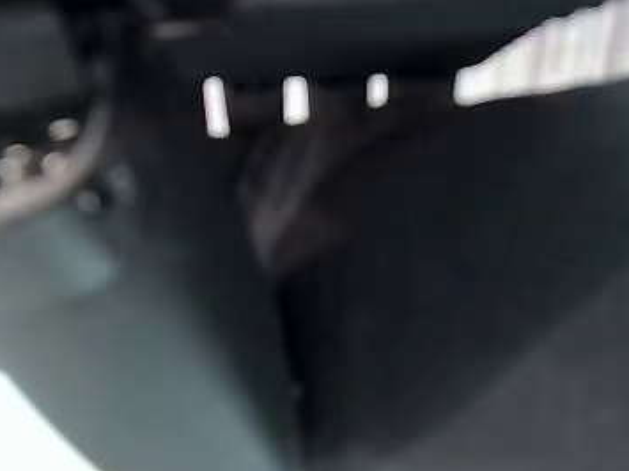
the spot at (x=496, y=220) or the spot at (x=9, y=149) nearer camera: the spot at (x=9, y=149)
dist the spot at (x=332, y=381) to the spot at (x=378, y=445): 1.1 cm
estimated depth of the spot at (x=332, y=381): 8.0 cm
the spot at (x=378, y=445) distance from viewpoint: 7.8 cm
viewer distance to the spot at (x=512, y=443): 7.2 cm
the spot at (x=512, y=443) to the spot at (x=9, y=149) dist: 6.9 cm
